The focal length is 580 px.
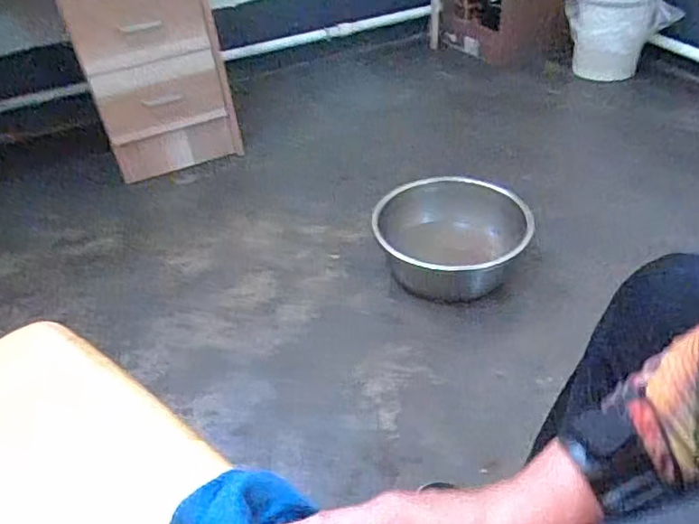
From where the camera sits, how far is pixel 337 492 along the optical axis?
82.2 cm

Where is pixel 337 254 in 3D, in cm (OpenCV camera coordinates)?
(-2.7, -1.7, 126.8)

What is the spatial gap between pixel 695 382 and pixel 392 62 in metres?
2.35

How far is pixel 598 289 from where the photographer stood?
3.977 ft

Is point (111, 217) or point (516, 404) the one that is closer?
point (516, 404)

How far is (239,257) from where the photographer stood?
4.168 feet

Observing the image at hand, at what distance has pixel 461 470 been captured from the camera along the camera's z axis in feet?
2.76

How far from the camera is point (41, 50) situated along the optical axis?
1812 millimetres

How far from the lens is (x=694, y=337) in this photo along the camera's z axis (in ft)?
1.07

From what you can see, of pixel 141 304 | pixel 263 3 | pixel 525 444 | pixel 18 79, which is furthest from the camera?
pixel 263 3

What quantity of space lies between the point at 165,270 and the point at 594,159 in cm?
111.9

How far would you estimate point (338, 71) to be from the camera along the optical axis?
81.43 inches

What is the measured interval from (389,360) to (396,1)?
73.70 inches

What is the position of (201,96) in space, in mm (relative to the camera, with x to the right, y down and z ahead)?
(-385, -432, 1509)

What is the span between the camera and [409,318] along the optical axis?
1.09 metres

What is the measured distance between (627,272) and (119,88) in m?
1.30

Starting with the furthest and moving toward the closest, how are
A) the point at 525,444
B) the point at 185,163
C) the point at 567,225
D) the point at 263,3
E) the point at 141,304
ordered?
1. the point at 263,3
2. the point at 185,163
3. the point at 567,225
4. the point at 141,304
5. the point at 525,444

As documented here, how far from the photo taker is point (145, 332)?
1.13 meters

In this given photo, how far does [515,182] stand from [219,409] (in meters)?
0.91

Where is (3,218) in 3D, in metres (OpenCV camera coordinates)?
(-0.882, -0.112, 1.475)

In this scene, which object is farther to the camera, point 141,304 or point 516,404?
point 141,304

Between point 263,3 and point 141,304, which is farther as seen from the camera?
point 263,3

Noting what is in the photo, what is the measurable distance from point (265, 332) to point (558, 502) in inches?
32.99
